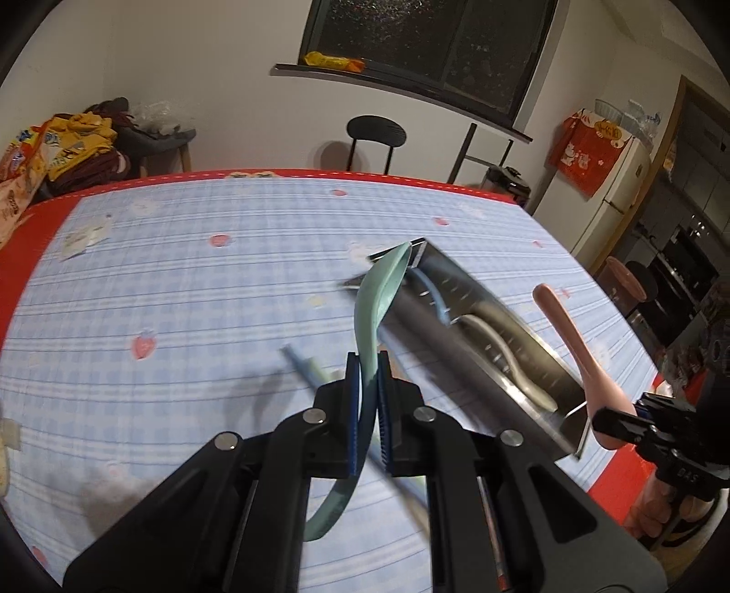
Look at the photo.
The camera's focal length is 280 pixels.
1. If you stretched a string from the checked tablecloth at pixel <183, 283> straight to the metal tray at pixel <536, 342>, how long would it be? [centimetres] Reply in plain English.
37.4 centimeters
2. What's the front-to-back distance from the checked tablecloth at pixel <183, 283> to the spot at pixel <563, 175>, relative to the camera? [centimetres] Reply in plain English.
Looks like 122.9 centimeters.
3. please estimate depth for the metal tray at pixel <536, 342>
[centimetres] Reply in plain English.
I'd say 25.7 centimeters.
4. what depth is the spot at pixel <533, 205> at
[centimetres] Reply in plain English.
Around 188.3 centimeters.
5. Straight-line distance, the spot at pixel <533, 205> to the spot at pixel <563, 175>? [centimetres] Reply in plain English.
42.8 centimeters or so.
6. Find the distance between the spot at pixel <306, 365> and the camera. [centimetres] Reply in plain English.
Roughly 22.2 centimeters from the viewpoint.
7. How far is the spot at pixel <361, 114> located from the spot at pixel <463, 313>? [centimetres] Reply in plain English.
My estimate is 113.7 centimeters.
